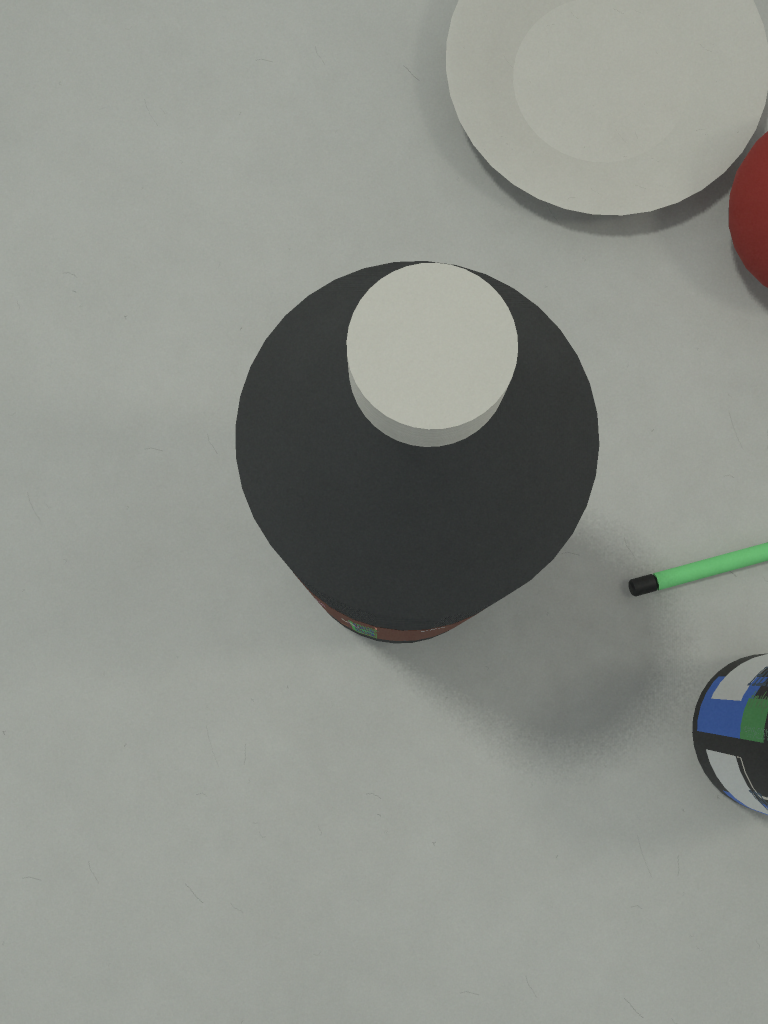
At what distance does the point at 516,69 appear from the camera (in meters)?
0.54

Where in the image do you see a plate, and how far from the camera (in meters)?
(608, 95), 0.537 meters

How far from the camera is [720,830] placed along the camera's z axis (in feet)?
1.63

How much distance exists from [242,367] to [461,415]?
13.10 inches

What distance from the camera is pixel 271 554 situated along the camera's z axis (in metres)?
0.51

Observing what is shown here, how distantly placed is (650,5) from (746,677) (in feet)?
1.03

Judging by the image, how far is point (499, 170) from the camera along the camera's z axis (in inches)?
20.24

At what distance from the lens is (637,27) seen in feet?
1.78

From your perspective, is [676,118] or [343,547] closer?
[343,547]

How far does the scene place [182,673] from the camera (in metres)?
0.50

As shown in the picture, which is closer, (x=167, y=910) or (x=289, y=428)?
(x=289, y=428)

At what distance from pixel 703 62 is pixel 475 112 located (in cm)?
11.0

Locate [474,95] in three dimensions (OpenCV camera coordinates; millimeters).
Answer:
(41, -187, 524)

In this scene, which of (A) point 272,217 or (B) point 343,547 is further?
(A) point 272,217

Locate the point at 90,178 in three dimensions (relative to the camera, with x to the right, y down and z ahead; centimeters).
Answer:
(-13.4, -15.3, 53.4)

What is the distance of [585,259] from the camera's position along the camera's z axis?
530mm

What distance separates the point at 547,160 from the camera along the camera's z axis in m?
0.53

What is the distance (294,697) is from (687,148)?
0.989 feet
